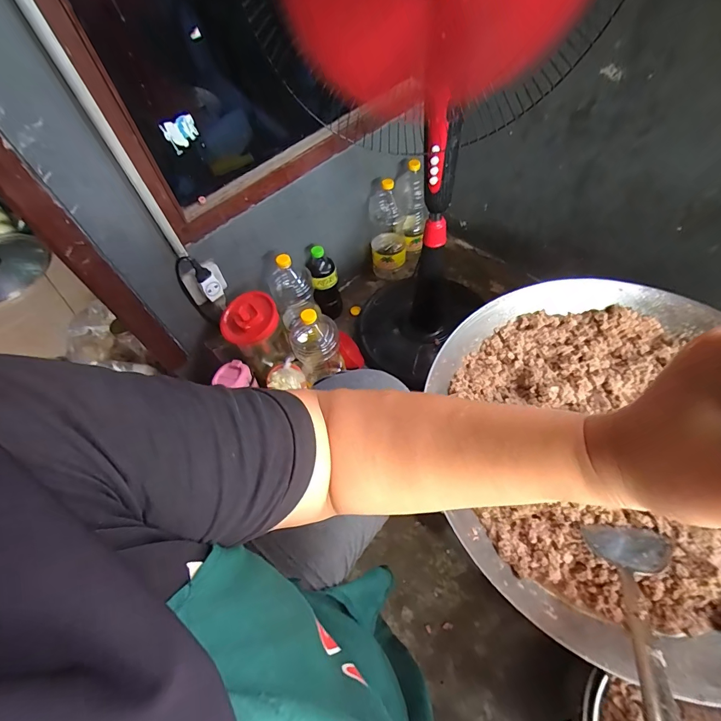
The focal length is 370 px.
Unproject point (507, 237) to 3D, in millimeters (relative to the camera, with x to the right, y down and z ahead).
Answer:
(436, -365, 1105)

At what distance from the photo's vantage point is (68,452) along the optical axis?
0.139 m

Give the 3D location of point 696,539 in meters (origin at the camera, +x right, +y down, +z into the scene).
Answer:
(0.451, 0.240, 0.501)

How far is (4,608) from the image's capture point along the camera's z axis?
10.6 cm

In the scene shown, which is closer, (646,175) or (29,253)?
(646,175)

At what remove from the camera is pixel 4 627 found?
0.341 ft

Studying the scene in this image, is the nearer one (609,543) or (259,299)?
(609,543)

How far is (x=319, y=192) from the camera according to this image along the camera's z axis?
0.853 metres

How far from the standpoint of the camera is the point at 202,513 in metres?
0.187

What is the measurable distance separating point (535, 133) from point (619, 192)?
0.239 m

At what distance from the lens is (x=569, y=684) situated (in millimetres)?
629

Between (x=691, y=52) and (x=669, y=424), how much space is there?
0.822 metres

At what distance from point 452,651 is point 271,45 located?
97.2 cm

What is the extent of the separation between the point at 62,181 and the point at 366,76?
566mm

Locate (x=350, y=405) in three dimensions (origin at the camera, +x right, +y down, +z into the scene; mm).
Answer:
(-7, 34, 283)

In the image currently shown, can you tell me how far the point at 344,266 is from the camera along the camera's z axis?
1.100 metres

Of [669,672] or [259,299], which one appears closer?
[669,672]

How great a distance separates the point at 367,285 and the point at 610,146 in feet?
2.152

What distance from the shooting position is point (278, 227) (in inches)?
32.33

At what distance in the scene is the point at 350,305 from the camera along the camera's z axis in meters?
1.125

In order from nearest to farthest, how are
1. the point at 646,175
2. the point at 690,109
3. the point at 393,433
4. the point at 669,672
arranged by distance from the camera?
the point at 393,433, the point at 669,672, the point at 690,109, the point at 646,175

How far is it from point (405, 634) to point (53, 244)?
0.887m

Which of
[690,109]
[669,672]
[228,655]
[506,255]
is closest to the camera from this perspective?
[228,655]
